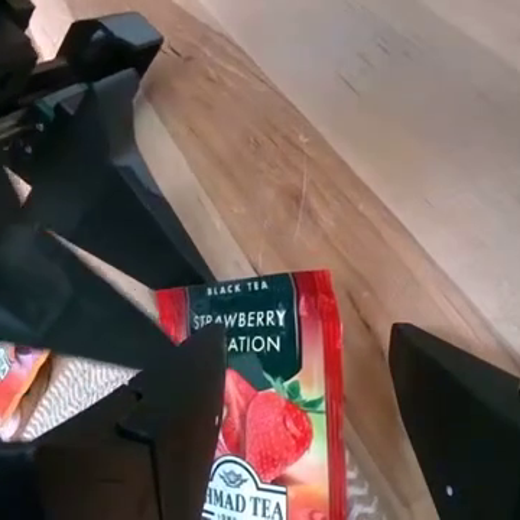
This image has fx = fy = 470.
Robot, how far are your fingertips from the red strawberry sachet seen at 278,478? Answer in metres.
Answer:
0.039 m
